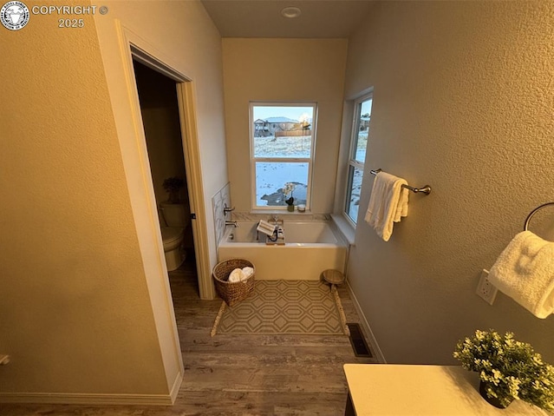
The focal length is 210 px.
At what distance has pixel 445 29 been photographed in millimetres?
1007

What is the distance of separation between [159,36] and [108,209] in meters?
0.91

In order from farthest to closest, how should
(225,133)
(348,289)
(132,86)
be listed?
(225,133), (348,289), (132,86)

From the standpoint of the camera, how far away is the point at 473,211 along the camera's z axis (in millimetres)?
862

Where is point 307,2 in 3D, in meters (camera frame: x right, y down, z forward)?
(0.25, -1.67, 1.72)

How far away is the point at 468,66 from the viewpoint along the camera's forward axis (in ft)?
2.92

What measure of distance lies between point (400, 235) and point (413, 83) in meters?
0.91

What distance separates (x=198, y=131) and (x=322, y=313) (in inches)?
76.1

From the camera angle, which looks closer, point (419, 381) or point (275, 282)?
point (419, 381)

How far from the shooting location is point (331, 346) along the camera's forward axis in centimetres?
168

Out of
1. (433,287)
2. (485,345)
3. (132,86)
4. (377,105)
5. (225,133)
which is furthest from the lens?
(225,133)

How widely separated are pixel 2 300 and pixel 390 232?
2106 mm

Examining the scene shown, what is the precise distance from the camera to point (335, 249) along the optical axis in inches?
92.6

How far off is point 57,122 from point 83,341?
3.65 feet

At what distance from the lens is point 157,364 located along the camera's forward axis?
1.20 m

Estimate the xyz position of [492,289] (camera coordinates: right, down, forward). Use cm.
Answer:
(79, 30, 78)

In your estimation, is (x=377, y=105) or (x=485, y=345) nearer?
(x=485, y=345)

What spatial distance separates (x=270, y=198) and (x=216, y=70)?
171 cm

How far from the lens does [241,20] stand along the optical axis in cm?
203

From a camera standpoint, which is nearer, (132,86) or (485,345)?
(485,345)

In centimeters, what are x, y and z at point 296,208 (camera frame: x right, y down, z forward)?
(28, 1, 316)

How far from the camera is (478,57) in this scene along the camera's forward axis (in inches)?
33.4

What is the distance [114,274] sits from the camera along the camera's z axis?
3.30ft
